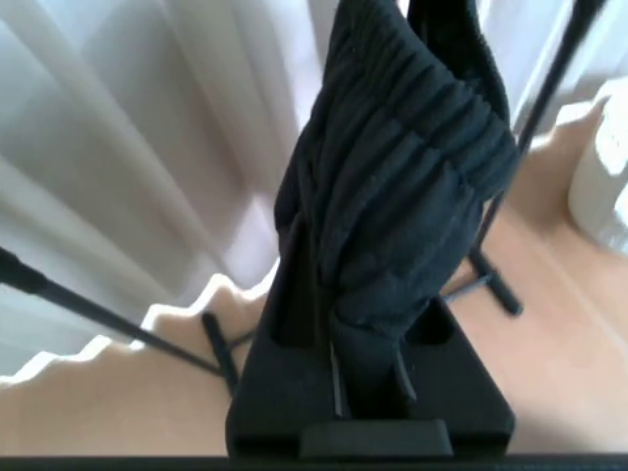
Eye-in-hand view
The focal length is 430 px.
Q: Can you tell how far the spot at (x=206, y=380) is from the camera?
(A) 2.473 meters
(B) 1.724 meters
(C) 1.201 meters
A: C
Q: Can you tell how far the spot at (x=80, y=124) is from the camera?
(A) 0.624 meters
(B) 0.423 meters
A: A
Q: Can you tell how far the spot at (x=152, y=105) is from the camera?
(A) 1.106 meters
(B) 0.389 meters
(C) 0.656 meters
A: C
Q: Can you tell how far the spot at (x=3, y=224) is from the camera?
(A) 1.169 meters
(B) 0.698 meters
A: B
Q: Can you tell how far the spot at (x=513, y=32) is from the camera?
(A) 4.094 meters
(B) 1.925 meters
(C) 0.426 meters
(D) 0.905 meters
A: D
